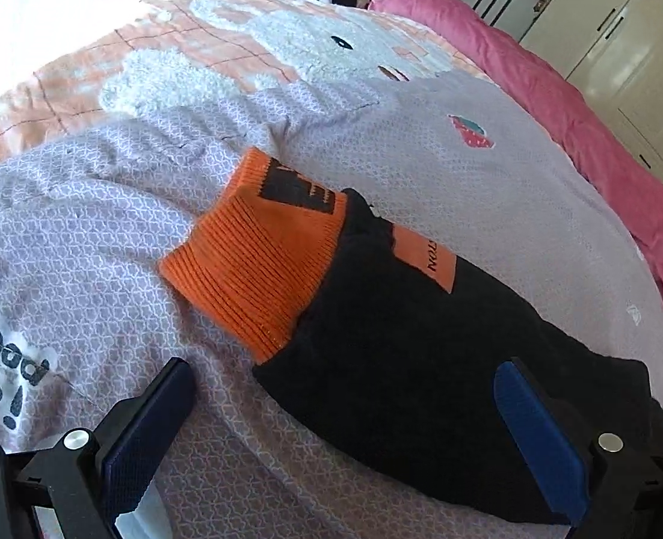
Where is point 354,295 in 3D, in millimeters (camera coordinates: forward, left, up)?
(142, -9, -10)

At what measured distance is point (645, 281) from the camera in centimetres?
39.4

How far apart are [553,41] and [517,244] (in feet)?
8.337

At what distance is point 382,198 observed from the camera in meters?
0.214

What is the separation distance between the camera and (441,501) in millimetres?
121

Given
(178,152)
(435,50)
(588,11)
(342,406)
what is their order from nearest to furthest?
1. (342,406)
2. (178,152)
3. (435,50)
4. (588,11)

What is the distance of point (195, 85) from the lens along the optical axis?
0.665ft

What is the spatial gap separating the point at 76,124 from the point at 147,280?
106 millimetres

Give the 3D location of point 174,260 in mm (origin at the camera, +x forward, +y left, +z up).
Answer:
(117, 53, 3)

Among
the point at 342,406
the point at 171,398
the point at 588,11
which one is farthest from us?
the point at 588,11

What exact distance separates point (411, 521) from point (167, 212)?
0.494 ft

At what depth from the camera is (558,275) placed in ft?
0.867

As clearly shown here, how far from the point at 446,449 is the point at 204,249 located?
0.383 ft

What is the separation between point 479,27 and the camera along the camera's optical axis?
2.109 feet

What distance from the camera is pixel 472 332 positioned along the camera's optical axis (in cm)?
17.2

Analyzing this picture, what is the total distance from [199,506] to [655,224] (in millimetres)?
729

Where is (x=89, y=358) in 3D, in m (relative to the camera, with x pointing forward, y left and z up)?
(0.100, 0.079, -0.030)

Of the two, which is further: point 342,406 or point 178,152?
point 178,152

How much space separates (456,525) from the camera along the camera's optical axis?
0.380 feet

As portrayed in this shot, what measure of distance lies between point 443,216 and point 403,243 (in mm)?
62

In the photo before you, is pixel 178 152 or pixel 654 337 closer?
pixel 178 152

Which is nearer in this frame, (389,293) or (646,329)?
(389,293)

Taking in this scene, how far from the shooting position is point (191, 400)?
0.352 ft
